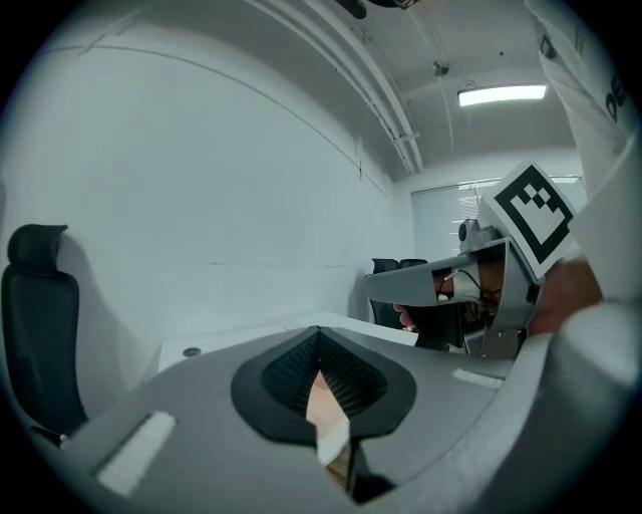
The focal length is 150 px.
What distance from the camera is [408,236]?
7.630 ft

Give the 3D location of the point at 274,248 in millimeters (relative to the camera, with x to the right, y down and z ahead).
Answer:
(-240, -32, 765)

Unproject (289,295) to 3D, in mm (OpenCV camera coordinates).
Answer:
(-174, 230, 819)

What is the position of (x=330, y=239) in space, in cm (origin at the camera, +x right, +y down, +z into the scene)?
(7.2, -11.1, 110.4)

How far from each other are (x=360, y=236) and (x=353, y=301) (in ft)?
2.051

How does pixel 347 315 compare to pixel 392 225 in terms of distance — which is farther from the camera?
pixel 392 225

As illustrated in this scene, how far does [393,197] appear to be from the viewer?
245.2 cm

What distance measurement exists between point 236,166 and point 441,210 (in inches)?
108.84

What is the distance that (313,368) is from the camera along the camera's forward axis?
95mm

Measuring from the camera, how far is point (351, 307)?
1292 mm

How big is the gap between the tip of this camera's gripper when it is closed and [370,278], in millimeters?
55

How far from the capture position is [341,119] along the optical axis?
1.354m

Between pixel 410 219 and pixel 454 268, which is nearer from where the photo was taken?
pixel 454 268

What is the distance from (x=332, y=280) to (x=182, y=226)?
94.5cm

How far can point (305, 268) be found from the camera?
0.917m

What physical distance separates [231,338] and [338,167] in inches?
56.25

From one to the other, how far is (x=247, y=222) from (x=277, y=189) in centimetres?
26.7

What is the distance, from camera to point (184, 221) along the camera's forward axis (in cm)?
46.0

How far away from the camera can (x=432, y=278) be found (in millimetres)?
95

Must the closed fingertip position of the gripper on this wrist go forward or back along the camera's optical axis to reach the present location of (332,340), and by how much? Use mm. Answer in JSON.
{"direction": "back", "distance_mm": 22}

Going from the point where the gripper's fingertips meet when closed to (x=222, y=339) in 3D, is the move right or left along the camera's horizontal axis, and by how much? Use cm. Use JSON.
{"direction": "left", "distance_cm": 40.0}

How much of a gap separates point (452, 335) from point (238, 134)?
1019 millimetres

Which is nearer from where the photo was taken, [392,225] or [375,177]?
[375,177]

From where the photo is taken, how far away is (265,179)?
0.728 m

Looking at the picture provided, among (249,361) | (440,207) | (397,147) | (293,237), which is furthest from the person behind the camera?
(440,207)

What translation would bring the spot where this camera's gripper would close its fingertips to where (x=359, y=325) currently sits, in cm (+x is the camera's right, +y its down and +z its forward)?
(19.9, 32.7, 63.9)

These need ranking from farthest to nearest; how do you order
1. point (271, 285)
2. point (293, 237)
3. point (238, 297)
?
point (293, 237) > point (271, 285) > point (238, 297)
